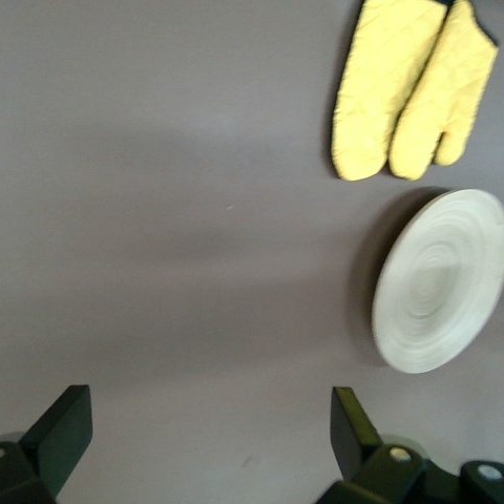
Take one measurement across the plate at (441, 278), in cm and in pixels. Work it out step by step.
Real span ≈ 29.8 cm
Edges: (399, 370), (483, 191)
Span in the image = sqrt((483 - 399)^2 + (370 - 191)^2) = 198 px
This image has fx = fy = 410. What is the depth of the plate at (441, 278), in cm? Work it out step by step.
Distance = focal length * real span / span in the image = 410 * 29.8 / 198 = 61.7 cm
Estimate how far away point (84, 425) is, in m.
0.146
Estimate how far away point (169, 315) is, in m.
0.466
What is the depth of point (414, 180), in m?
0.592
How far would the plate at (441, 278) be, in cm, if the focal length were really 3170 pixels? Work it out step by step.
Distance = focal length * real span / span in the image = 3170 * 29.8 / 198 = 477.1 cm
